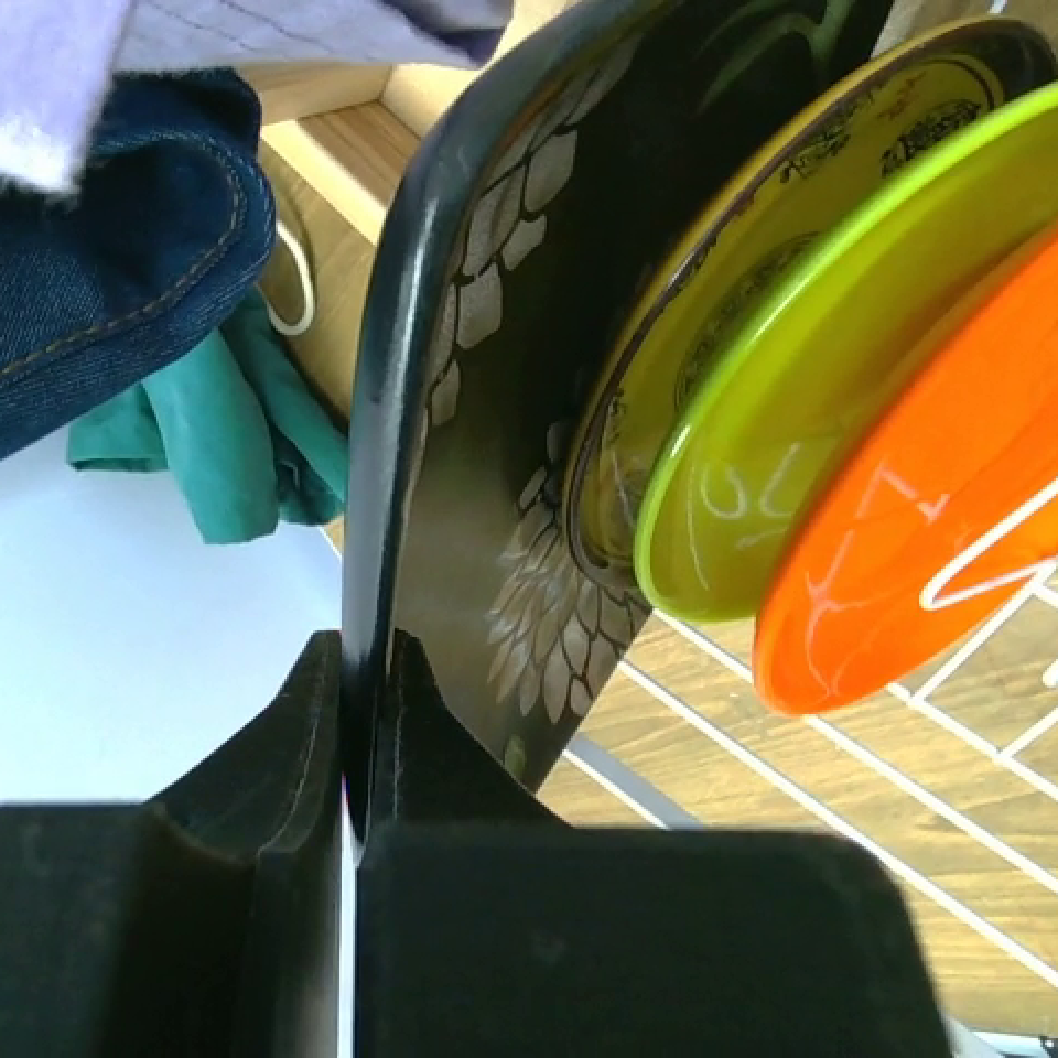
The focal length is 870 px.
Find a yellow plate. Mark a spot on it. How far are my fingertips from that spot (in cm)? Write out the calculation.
Where the fingertips would meet: pixel (372, 648), depth ≈ 14.9 cm
Yellow plate: pixel (699, 534), depth ≈ 20.7 cm
Ahead = object depth − fingertip depth = 20.7 − 14.9 = 5.8 cm
Right of the fingertips ≈ 7.6 cm
Down from the fingertips ≈ -2.0 cm
Distance = √(ahead² + right² + down²) = √(5.8² + 7.6² + (-2.0)²) = 9.8 cm
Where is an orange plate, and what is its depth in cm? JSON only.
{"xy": [979, 479], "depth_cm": 18.8}
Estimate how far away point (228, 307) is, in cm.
16.0
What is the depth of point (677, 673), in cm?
39.1
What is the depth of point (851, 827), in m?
0.365
